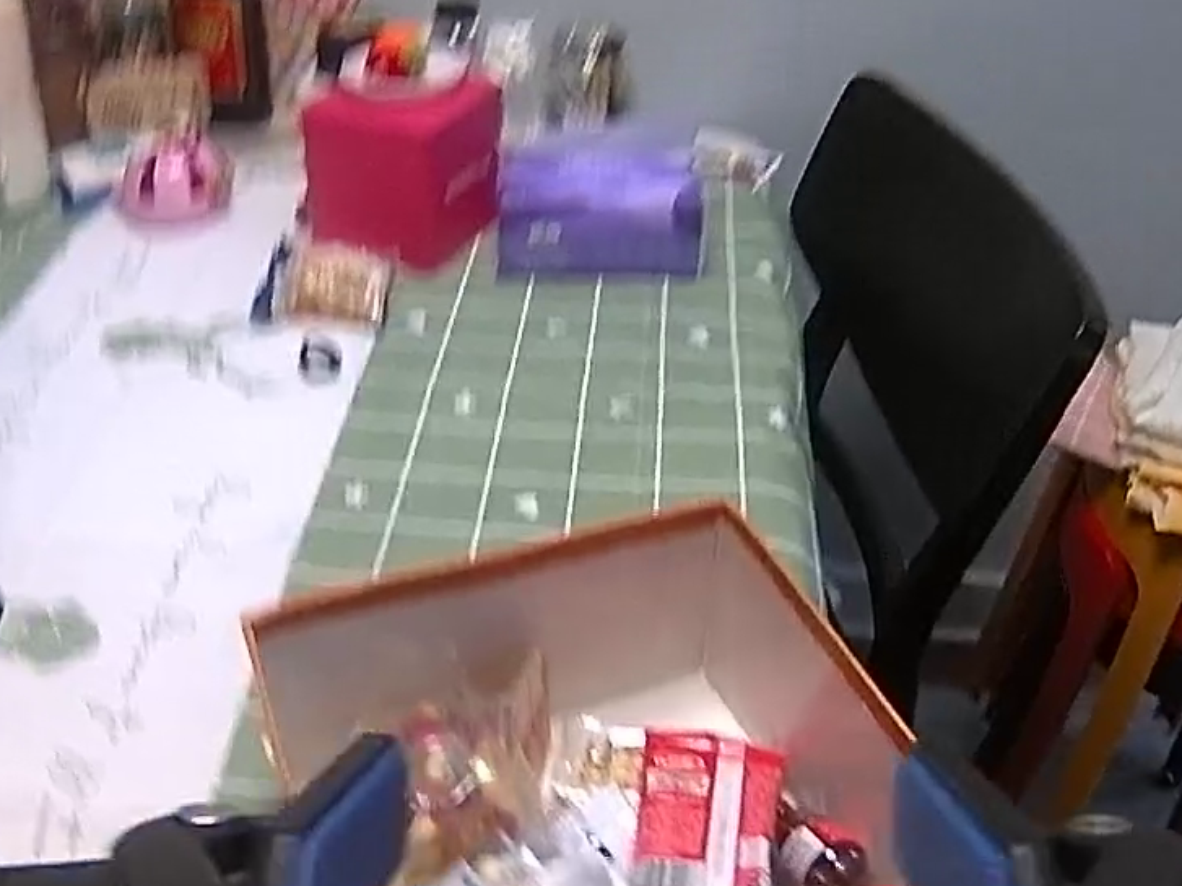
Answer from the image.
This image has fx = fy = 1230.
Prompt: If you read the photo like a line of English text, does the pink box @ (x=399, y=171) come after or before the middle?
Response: Before.

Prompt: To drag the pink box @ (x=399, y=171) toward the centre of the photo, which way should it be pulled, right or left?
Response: Right.

